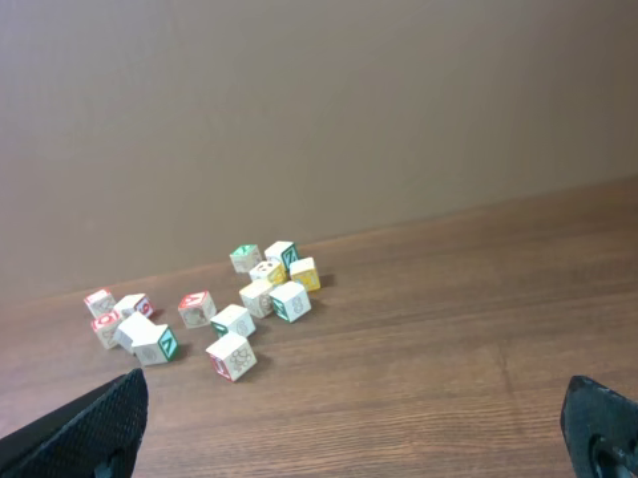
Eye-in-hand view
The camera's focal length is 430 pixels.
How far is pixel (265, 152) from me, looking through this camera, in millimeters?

It's 603 millimeters away.

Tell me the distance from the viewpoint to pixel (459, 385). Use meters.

Pixel (459, 385) sits about 0.325 meters away.

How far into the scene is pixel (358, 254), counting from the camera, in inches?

Approximately 22.6 inches.

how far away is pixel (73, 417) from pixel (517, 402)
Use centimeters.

Roughly 29.8 centimeters.

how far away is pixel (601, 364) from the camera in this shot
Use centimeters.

Depth: 30.1 centimeters.

